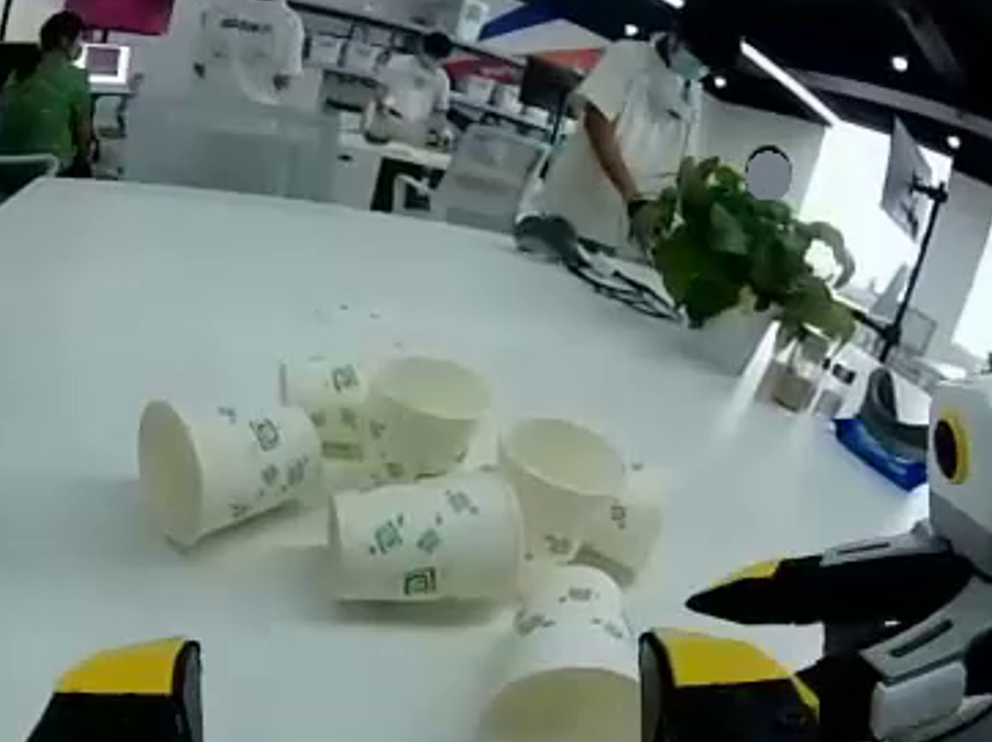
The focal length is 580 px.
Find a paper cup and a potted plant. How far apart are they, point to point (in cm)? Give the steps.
Paper cup: at (217, 469), depth ≈ 26.5 cm
Potted plant: at (727, 250), depth ≈ 75.7 cm
Offset across the image ≈ 59.9 cm
Depth offset = 75.7 - 26.5 = 49.2 cm
Total distance = sqrt(offset across the image^2 + depth offset^2) = sqrt(59.9^2 + 49.2^2) = 77.5 cm
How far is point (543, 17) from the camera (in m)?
4.203
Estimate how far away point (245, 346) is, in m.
0.499
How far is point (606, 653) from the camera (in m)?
0.210
